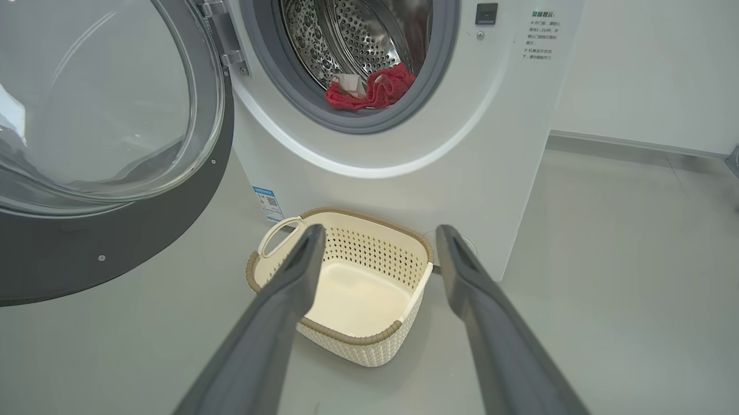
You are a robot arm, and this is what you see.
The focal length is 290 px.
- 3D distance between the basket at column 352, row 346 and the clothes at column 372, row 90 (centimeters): 42.3
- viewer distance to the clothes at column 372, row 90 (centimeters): 49.4
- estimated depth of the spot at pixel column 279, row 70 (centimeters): 47.5
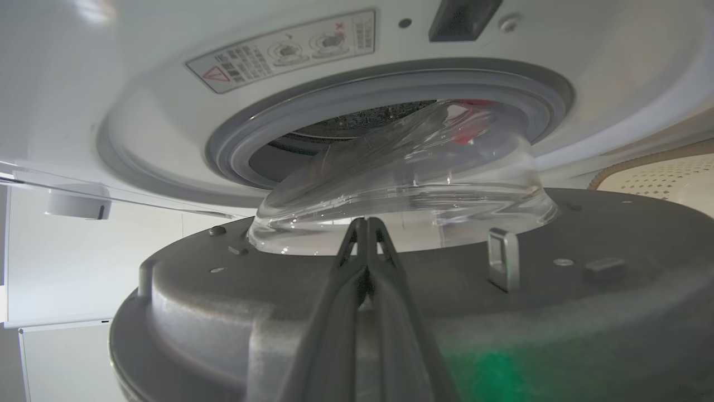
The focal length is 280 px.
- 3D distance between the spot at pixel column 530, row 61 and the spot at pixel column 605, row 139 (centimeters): 17.9
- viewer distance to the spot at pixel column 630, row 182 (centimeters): 31.2
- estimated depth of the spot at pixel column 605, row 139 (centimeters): 23.5
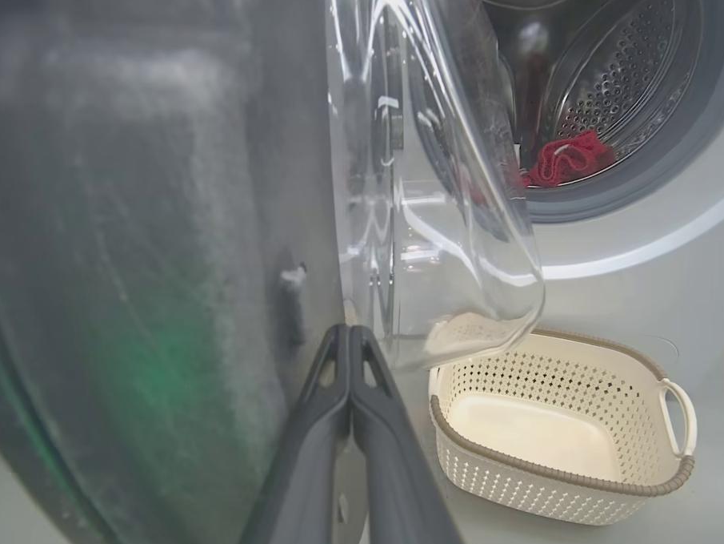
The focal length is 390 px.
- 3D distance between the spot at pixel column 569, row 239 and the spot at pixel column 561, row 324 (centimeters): 13.7
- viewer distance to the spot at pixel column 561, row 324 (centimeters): 58.0
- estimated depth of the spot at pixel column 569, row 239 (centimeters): 51.7
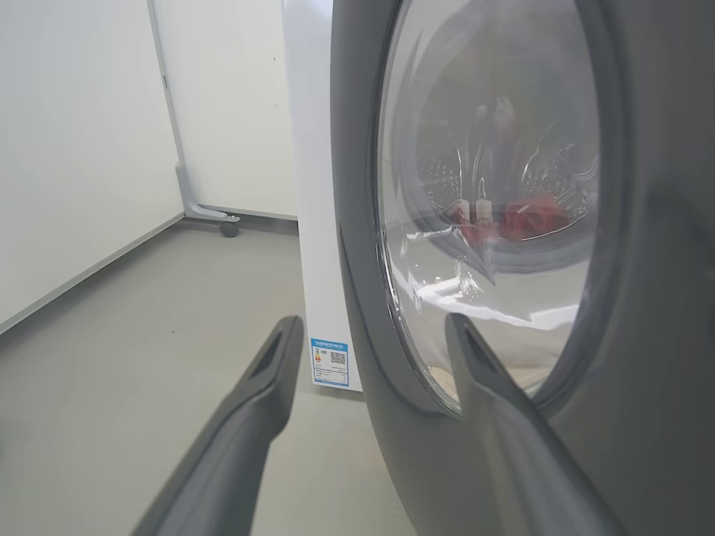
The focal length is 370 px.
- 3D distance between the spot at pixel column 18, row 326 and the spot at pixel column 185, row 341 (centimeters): 30.8
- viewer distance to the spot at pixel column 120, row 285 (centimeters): 82.4
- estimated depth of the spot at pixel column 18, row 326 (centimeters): 67.0
